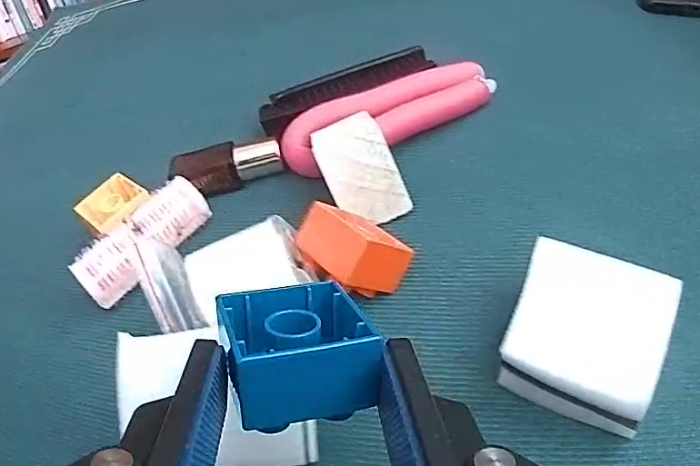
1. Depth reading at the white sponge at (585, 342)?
15 cm
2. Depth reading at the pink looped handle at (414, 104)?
27 cm
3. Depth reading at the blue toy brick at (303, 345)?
11 cm
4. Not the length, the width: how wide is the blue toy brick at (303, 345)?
3 cm
